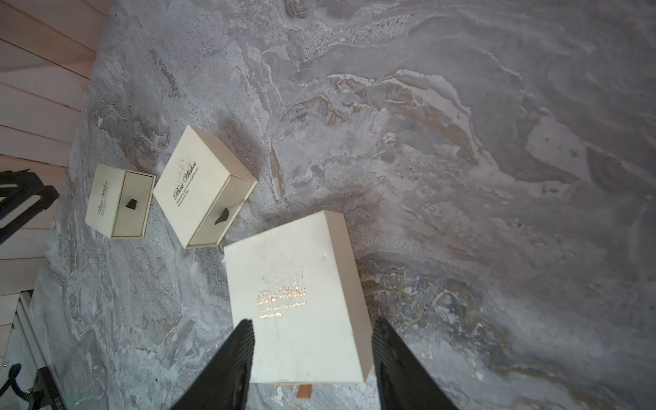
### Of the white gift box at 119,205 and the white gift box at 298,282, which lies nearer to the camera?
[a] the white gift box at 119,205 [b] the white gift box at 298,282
b

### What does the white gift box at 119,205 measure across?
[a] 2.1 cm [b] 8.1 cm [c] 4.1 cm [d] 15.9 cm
b

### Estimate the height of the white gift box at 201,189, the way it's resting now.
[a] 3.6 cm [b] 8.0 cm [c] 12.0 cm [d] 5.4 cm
a

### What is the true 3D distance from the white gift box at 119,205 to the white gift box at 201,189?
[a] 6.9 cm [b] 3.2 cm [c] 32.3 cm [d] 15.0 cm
d

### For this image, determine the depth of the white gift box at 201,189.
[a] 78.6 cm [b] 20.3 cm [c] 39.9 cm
b

